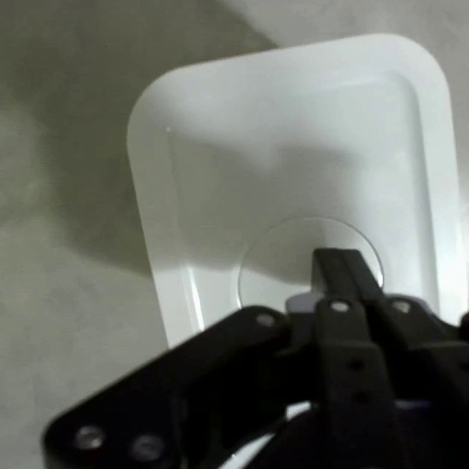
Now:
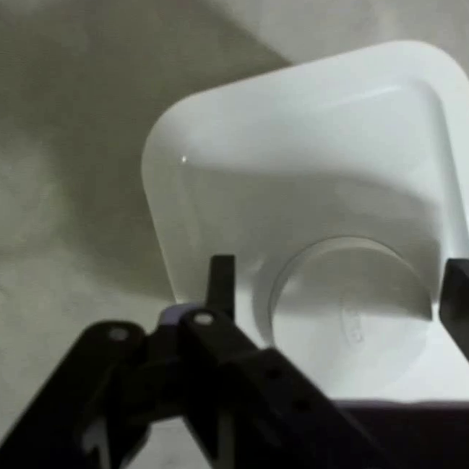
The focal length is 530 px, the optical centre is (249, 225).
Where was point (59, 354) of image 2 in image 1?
[41, 343]
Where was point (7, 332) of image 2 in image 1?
out of view
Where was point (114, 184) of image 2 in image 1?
[99, 182]
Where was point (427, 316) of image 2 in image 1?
hidden
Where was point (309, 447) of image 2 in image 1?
on the gripper
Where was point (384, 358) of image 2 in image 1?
hidden
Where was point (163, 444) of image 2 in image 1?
hidden
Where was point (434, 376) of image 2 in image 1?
hidden
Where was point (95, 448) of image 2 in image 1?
on the gripper
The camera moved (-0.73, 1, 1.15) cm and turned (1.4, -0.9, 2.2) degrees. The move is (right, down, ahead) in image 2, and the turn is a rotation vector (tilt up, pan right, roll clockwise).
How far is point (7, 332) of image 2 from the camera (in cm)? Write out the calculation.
In image 1: out of view, so can't triangulate
Depth ≈ 34.9 cm
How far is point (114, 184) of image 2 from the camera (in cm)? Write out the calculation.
In image 1: (99, 182)
Lens distortion: small
Corrected for the turn = (99, 182) rotated by (-1.4, 0.9, -2.2) degrees = (107, 201)
Disparity in y = 201 − 184 = 17 px
Pixels from centre = 201 − 225 = -24 px
Depth = (focal length × move down − pixels from centre × move ahead) ÷ disparity = (530 × 1 − (-24) × 1.15) ÷ 17 = (530 − (-27.6)) ÷ 17 = 557.6 ÷ 17 = 32.8 cm
